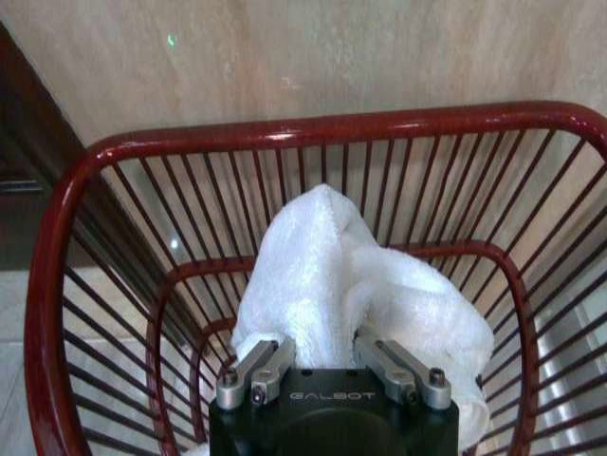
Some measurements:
Is it the point at <555, 69> or the point at <566, 239> that's farther from the camera? Reply in plain English.
Probably the point at <566, 239>.
What's the range from the camera to the point at <105, 122>? Reply in plain English.
Looks like 9.5 inches.
Tell me which of the point at <576, 282> and the point at <84, 85> sits nearer to the lens. Reply in plain English.
the point at <84, 85>
How far would I have to move to get from the point at <242, 198> to the point at <254, 213> in a straight line? Reply in plain English.
0.9 inches or so.
Tell me the distance from the viewpoint to the point at <242, 198>. Reply in plain English.
That's 11.1 inches.
Work out how far the point at <566, 239> is from the point at <84, 85>. Reply in plain English.
Roughly 16.8 inches in a straight line.
